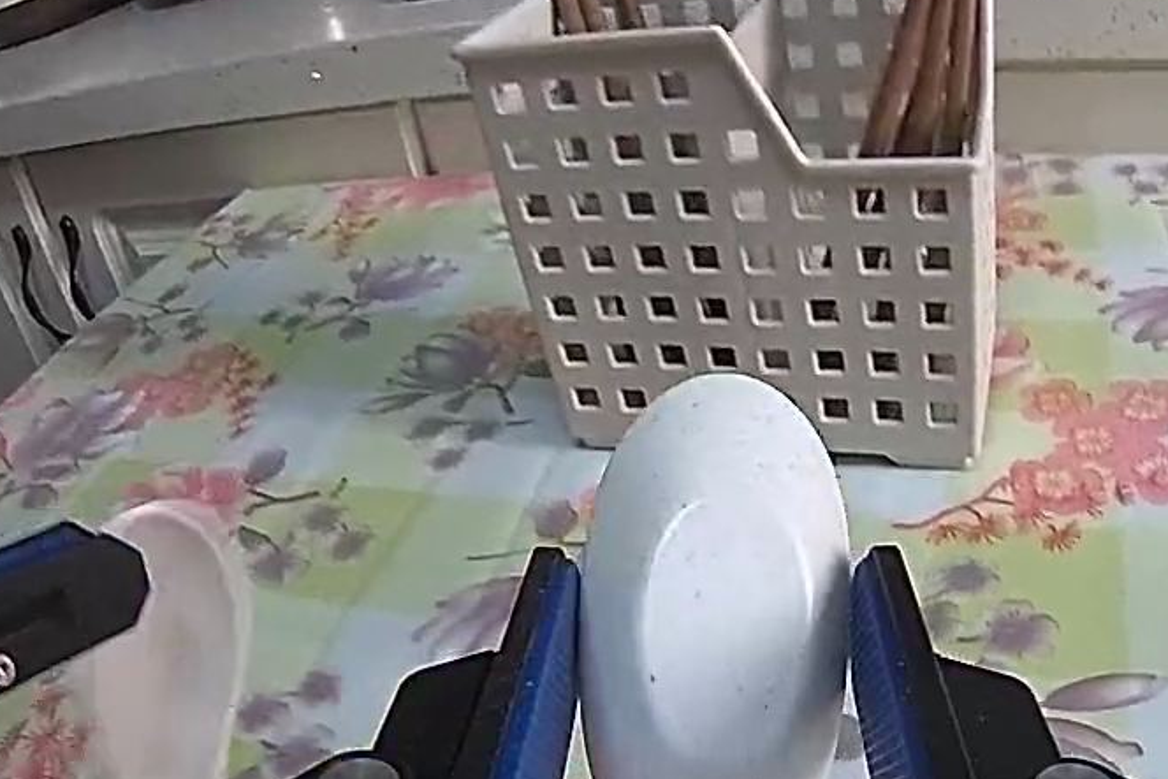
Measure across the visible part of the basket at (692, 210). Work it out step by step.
True size ≈ 14.5 cm
Opposite edges: (503, 213), (994, 204)
Size in pixels = √((994 − 503)² + (213 − 204)²) = 491 px
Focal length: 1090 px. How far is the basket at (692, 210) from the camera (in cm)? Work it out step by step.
Distance from the camera = focal length × true size / size in pixels = 1090 × 14.5 / 491 = 32.2 cm
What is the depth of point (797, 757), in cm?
11.3
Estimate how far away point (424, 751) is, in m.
0.09
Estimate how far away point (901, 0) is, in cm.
33.4
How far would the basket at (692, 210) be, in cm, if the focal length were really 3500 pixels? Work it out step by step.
Distance from the camera = focal length × true size / size in pixels = 3500 × 14.5 / 491 = 103.4 cm
